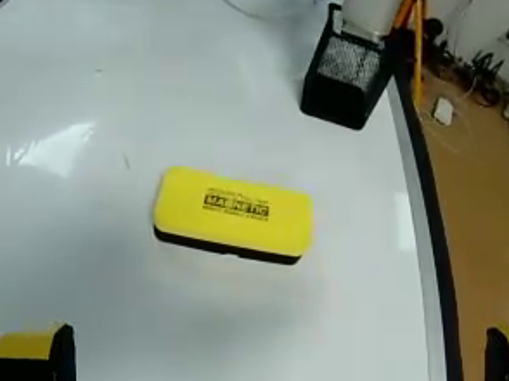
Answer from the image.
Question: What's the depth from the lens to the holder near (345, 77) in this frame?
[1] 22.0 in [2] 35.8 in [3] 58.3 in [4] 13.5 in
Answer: 4

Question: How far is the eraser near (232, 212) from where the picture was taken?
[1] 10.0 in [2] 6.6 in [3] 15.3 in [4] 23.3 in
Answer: 1

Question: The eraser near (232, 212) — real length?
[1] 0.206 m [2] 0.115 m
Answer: 2

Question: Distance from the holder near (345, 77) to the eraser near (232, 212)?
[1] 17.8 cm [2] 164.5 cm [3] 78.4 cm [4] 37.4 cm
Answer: 1

